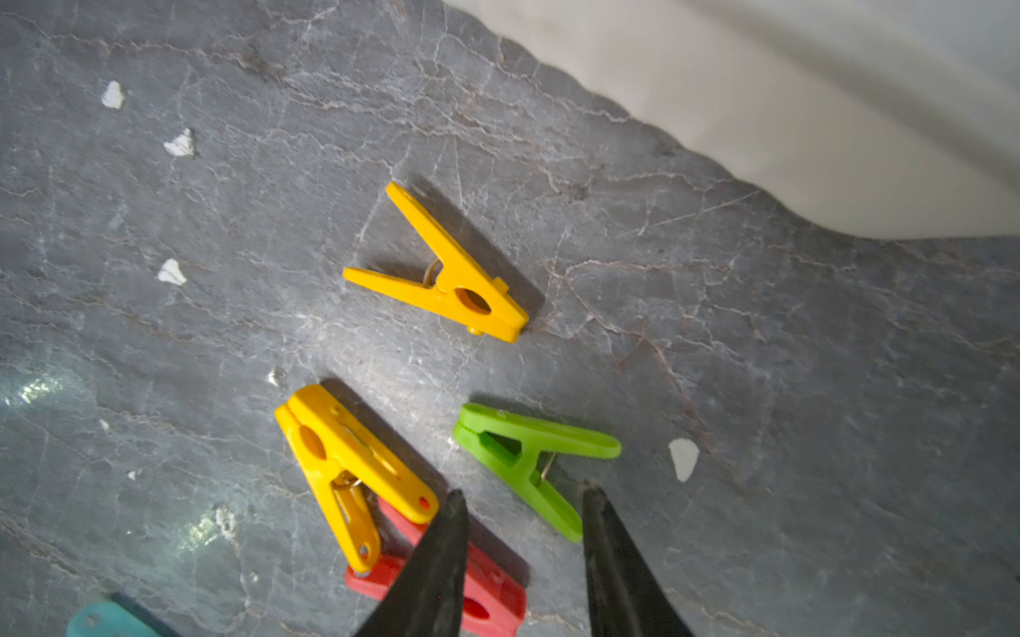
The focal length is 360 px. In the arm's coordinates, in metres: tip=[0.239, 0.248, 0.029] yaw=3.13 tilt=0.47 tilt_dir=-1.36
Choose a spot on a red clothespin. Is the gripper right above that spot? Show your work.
Red clothespin: pixel (494, 595)
Spot straight below the gripper: (523, 492)
Error right in the picture ≈ -0.009 m
Error up in the picture ≈ -0.030 m
Picture right, in the arm's axes = (cos(yaw), sin(yaw)) = (cos(3.13), sin(3.13)) = (-1.000, 0.012)
Picture up, in the arm's axes = (-sin(yaw), cos(yaw)) = (-0.012, -1.000)
Move = error right · picture right + error up · picture up = -0.009 · (-1.000, 0.012) + (-0.030) · (-0.012, -1.000) = (0.009, 0.030) m
New position = tip + move = (0.239, 0.248) + (0.009, 0.030) = (0.248, 0.278) m
Distance to move = √(0.009² + 0.030²) = 0.031 m
Lined up (within 0.02 m)? 0.031 ≥ 0.02, so no
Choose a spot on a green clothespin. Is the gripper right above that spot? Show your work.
Green clothespin: pixel (540, 436)
Spot straight below the gripper: (523, 492)
Error right in the picture ≈ 0.005 m
Error up in the picture ≈ 0.016 m
Picture right, in the arm's axes = (cos(yaw), sin(yaw)) = (cos(3.13), sin(3.13)) = (-1.000, 0.012)
Picture up, in the arm's axes = (-sin(yaw), cos(yaw)) = (-0.012, -1.000)
Move = error right · picture right + error up · picture up = 0.005 · (-1.000, 0.012) + 0.016 · (-0.012, -1.000) = (-0.005, -0.016) m
New position = tip + move = (0.239, 0.248) + (-0.005, -0.016) = (0.234, 0.232) m
Distance to move = √((-0.005)² + (-0.016)²) = 0.017 m
Lined up (within 0.02 m)? 0.017 < 0.02, so yes
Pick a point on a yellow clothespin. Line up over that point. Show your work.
Yellow clothespin: pixel (494, 317)
Spot straight below the gripper: (523, 492)
Error right in the picture ≈ -0.009 m
Error up in the picture ≈ 0.048 m
Picture right, in the arm's axes = (cos(yaw), sin(yaw)) = (cos(3.13), sin(3.13)) = (-1.000, 0.012)
Picture up, in the arm's axes = (-sin(yaw), cos(yaw)) = (-0.012, -1.000)
Move = error right · picture right + error up · picture up = -0.009 · (-1.000, 0.012) + 0.048 · (-0.012, -1.000) = (0.008, -0.048) m
New position = tip + move = (0.239, 0.248) + (0.008, -0.048) = (0.247, 0.200) m
Distance to move = √(0.008² + (-0.048)²) = 0.049 m
Already lined up (within 0.02 m)? 0.049 ≥ 0.02, so no
